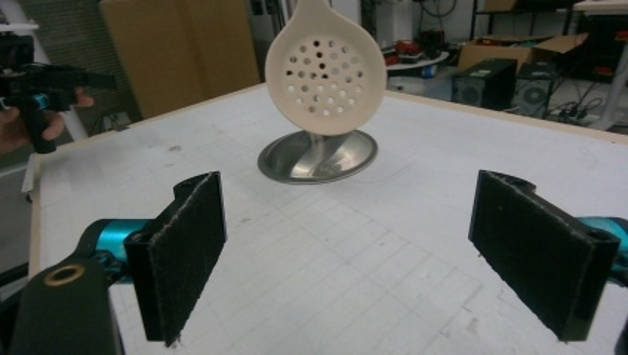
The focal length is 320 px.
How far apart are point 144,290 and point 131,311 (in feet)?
0.663

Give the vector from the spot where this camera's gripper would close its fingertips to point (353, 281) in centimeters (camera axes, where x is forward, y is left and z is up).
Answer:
(11.0, -1.8, -6.6)

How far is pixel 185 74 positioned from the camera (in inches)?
75.48

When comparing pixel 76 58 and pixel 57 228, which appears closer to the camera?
pixel 57 228

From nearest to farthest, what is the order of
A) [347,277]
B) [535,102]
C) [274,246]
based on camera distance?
[347,277] < [274,246] < [535,102]

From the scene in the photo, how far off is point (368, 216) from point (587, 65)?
2.610 m

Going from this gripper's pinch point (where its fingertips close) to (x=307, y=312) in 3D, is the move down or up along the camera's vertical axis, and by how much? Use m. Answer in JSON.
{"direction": "down", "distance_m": 0.081}

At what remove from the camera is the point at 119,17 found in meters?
1.661

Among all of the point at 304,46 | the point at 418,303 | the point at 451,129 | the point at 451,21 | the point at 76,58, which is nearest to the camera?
the point at 418,303

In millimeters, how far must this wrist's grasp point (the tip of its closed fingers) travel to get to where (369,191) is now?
207

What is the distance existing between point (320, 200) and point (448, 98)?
92.36 inches

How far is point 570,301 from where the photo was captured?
64mm

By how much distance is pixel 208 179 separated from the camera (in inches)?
3.55

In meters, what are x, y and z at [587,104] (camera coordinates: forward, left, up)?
(1.771, -1.515, 0.403)

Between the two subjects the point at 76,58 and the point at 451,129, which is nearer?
the point at 451,129

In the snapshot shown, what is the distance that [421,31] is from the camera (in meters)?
3.276

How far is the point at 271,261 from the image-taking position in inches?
9.86

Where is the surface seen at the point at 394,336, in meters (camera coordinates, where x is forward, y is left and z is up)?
(0.185, -0.047, -0.092)

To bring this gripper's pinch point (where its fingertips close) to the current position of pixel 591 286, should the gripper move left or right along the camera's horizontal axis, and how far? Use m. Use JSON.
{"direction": "right", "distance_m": 0.045}

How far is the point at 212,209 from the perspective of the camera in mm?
92

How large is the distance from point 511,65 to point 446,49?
1588 mm

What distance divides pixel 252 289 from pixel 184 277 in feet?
0.544

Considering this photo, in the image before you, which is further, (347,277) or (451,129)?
(451,129)

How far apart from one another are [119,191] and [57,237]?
3.17 inches

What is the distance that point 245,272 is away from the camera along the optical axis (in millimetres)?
243

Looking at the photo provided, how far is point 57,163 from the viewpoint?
493mm

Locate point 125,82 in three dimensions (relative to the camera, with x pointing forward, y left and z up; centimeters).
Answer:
(235.1, 138.7, 69.8)
